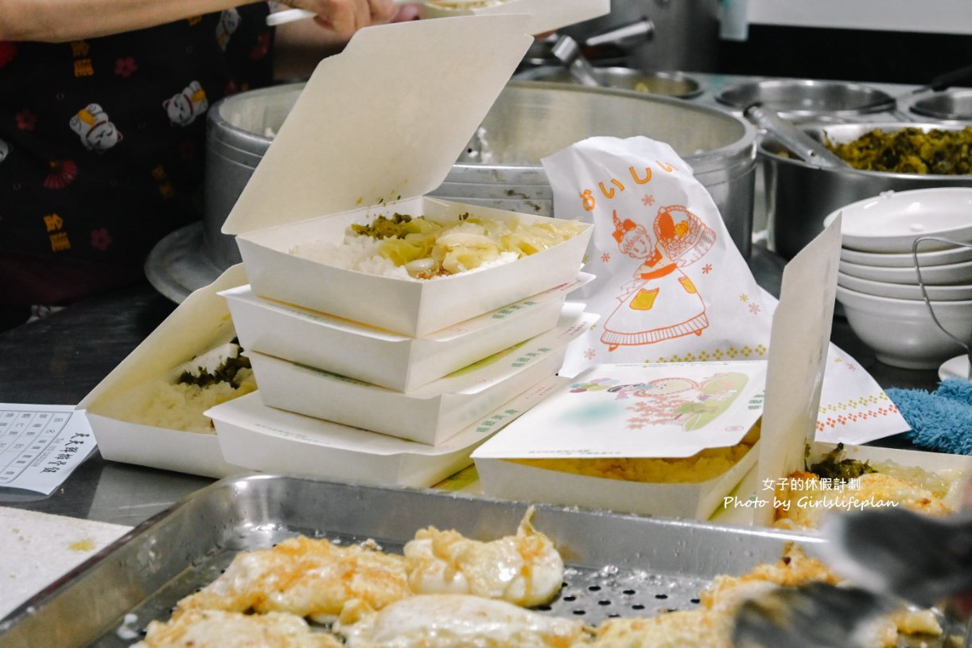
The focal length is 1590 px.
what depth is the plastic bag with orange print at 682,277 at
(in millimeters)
It's about 1054 millimeters away.

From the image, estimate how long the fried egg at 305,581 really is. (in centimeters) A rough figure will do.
Probably 11 centimeters.

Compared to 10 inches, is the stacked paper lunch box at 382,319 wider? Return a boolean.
False

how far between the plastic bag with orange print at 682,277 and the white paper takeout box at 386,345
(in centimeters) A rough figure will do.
Roughly 28 centimeters.

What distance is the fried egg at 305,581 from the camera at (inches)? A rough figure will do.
About 30 inches from the camera.

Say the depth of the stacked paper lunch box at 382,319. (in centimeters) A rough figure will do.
85 centimeters.

